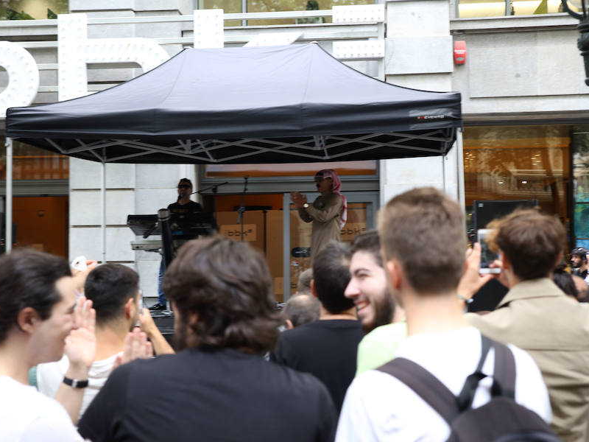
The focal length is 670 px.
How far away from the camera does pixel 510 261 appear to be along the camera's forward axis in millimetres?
2514

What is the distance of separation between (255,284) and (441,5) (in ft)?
28.7

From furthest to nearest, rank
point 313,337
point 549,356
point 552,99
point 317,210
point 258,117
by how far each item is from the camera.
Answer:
point 552,99 > point 317,210 > point 258,117 > point 313,337 > point 549,356

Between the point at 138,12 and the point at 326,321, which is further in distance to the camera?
the point at 138,12

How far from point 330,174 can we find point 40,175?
5352 millimetres

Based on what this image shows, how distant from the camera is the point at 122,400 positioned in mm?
1678

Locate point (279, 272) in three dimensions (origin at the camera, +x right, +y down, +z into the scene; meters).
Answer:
(-0.24, 0.82, 10.53)

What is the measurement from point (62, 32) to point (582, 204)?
791 centimetres

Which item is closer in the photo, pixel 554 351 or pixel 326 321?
pixel 554 351

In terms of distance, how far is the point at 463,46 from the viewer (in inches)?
379

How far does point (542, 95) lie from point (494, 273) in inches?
289

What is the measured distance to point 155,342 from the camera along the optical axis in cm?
302

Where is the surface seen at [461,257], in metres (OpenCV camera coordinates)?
(0.42, 0.09, 1.66)

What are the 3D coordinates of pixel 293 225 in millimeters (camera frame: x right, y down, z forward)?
(-18, 64, 10563)

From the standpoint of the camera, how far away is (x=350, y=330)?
297 centimetres

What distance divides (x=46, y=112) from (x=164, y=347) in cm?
397

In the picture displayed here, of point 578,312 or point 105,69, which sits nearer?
point 578,312

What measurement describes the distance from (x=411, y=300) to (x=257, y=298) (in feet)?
1.42

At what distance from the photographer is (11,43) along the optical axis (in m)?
9.49

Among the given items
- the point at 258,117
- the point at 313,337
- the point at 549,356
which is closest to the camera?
the point at 549,356

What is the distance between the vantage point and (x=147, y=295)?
9486 mm

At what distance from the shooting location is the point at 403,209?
5.59 feet

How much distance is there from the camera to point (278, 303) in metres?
9.65
